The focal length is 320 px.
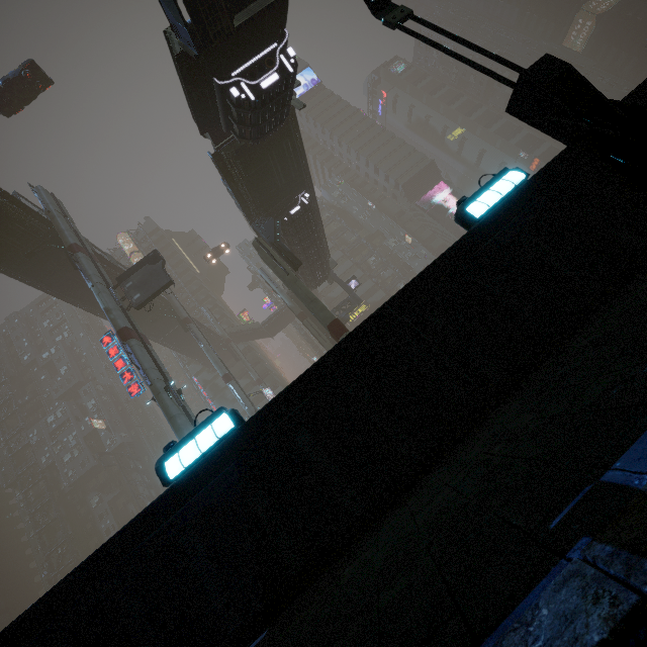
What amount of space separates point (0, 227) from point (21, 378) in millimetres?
65965

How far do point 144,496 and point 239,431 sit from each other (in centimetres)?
6641

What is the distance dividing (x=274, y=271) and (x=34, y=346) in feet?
263

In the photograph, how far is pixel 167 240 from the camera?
74562mm

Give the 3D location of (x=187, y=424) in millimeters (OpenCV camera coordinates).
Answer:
(-7822, 5786, 18609)

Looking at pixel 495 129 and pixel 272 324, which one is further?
pixel 495 129

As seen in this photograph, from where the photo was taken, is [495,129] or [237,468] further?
[495,129]

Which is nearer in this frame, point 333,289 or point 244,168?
point 244,168

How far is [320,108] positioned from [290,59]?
7436 centimetres

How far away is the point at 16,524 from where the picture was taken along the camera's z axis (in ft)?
235

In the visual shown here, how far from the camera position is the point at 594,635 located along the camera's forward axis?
78cm

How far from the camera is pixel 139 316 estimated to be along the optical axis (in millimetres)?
39125

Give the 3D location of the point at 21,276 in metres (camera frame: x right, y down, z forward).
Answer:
(-25.43, -3.96, 27.27)

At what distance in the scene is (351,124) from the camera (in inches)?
2889

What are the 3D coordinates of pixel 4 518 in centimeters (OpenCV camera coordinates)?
(-6994, 4267, 7094)

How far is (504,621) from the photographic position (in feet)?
3.49

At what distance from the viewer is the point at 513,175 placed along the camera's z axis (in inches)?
203

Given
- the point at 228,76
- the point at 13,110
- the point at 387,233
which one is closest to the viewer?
the point at 228,76

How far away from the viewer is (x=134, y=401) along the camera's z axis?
71688 mm

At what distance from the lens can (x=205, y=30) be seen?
10617mm

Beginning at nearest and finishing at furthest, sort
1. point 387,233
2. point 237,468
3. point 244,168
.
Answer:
point 237,468 < point 244,168 < point 387,233

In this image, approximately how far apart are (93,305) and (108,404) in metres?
39.7

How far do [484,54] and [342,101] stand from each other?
86.1 meters
